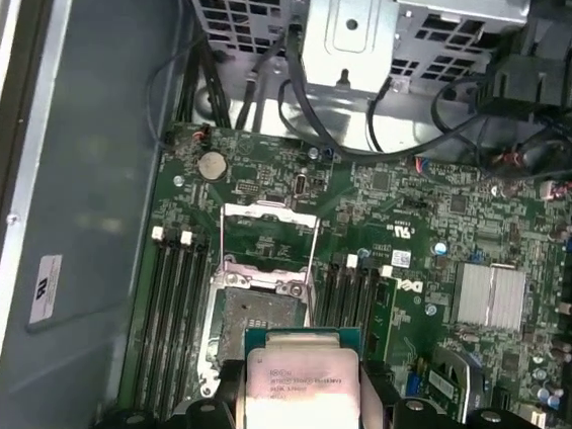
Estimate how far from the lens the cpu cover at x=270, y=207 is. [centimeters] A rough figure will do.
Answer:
That's 24 centimeters.
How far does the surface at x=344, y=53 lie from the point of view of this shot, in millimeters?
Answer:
It's 217 millimeters away.
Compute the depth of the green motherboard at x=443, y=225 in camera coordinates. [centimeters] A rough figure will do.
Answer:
29 centimeters, roughly.
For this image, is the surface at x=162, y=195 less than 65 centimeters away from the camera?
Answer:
yes
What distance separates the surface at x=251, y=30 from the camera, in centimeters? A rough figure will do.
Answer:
It's roughly 28 centimeters from the lens.
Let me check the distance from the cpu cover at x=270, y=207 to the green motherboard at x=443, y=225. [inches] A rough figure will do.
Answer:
That's roughly 5 inches.
